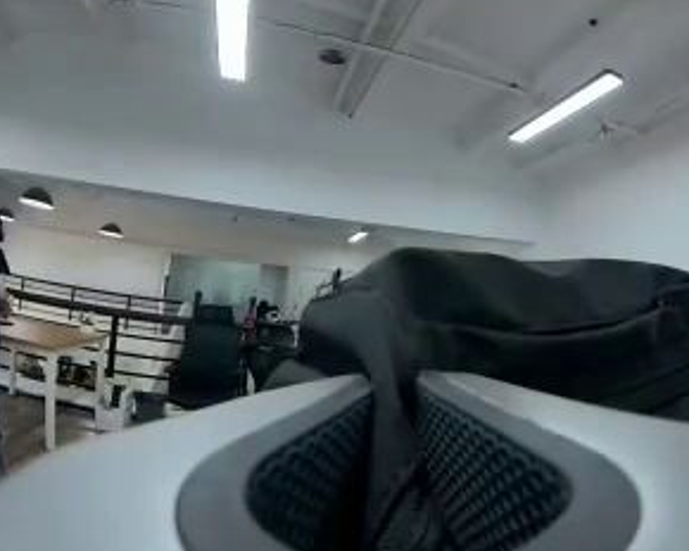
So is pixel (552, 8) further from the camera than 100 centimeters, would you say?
Yes
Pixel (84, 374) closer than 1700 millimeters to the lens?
No
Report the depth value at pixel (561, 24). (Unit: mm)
2184 millimeters
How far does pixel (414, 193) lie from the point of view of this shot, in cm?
418.7 centimeters
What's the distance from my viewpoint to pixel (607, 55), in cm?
228.3 centimeters
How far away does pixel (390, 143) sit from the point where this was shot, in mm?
4145 millimeters
